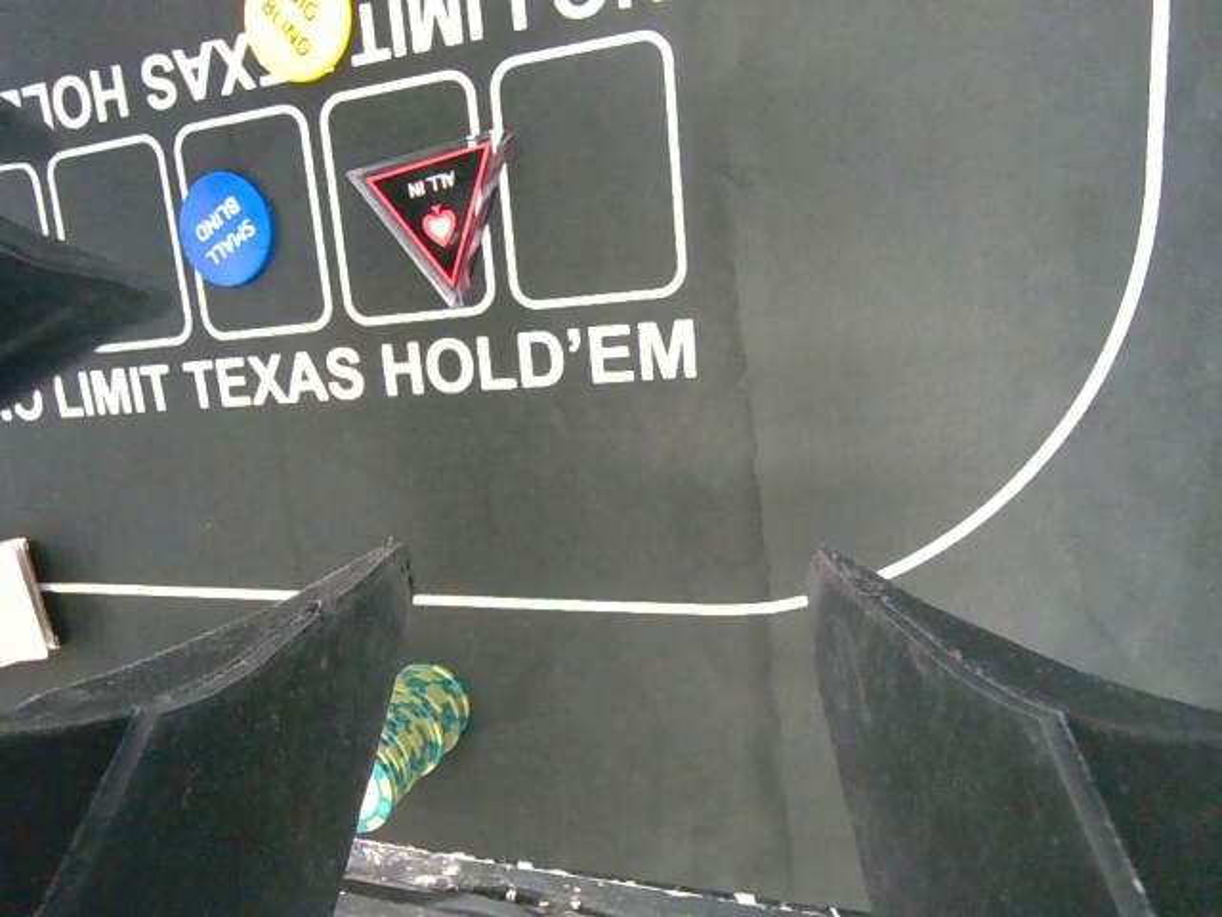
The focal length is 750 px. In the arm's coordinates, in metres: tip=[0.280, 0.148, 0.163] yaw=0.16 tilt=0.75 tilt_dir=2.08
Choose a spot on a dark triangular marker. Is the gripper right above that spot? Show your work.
Dark triangular marker: pixel (430, 195)
Where the gripper would land: (725, 454)
Gap right in the image ~ -0.119 m
Gap up in the image ~ 0.100 m
Image right, in the arm's axes = (cos(yaw), sin(yaw)) = (cos(0.16), sin(0.16)) = (0.987, 0.159)
Image up, in the arm's axes = (-sin(yaw), cos(yaw)) = (-0.159, 0.987)
Move = gap right * image right + gap up * image up = -0.119 * (0.987, 0.159) + 0.100 * (-0.159, 0.987) = (-0.133, 0.080) m
Goal = tip + move = (0.280, 0.148) + (-0.133, 0.080) = (0.147, 0.228) m
Distance to move = sqrt((-0.133)**2 + 0.080**2) = 0.155 m
Lined up (within 0.02 m)? 0.155 >= 0.02, so no
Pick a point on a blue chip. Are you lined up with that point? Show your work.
Blue chip: pixel (226, 230)
Where the gripper would land: (725, 454)
Gap right in the image ~ -0.223 m
Gap up in the image ~ 0.092 m
Image right, in the arm's axes = (cos(yaw), sin(yaw)) = (cos(0.16), sin(0.16)) = (0.987, 0.159)
Image up, in the arm's axes = (-sin(yaw), cos(yaw)) = (-0.159, 0.987)
Move = gap right * image right + gap up * image up = -0.223 * (0.987, 0.159) + 0.092 * (-0.159, 0.987) = (-0.235, 0.055) m
Goal = tip + move = (0.280, 0.148) + (-0.235, 0.055) = (0.045, 0.203) m
Distance to move = sqrt((-0.235)**2 + 0.055**2) = 0.241 m
Lined up (within 0.02 m)? 0.241 >= 0.02, so no
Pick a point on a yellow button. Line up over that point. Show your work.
Yellow button: pixel (298, 37)
Where the gripper would land: (725, 454)
Gap right in the image ~ -0.177 m
Gap up in the image ~ 0.166 m
Image right, in the arm's axes = (cos(yaw), sin(yaw)) = (cos(0.16), sin(0.16)) = (0.987, 0.159)
Image up, in the arm's axes = (-sin(yaw), cos(yaw)) = (-0.159, 0.987)
Move = gap right * image right + gap up * image up = -0.177 * (0.987, 0.159) + 0.166 * (-0.159, 0.987) = (-0.201, 0.136) m
Goal = tip + move = (0.280, 0.148) + (-0.201, 0.136) = (0.079, 0.284) m
Distance to move = sqrt((-0.201)**2 + 0.136**2) = 0.243 m
Lined up already (within 0.02 m)? 0.243 >= 0.02, so no
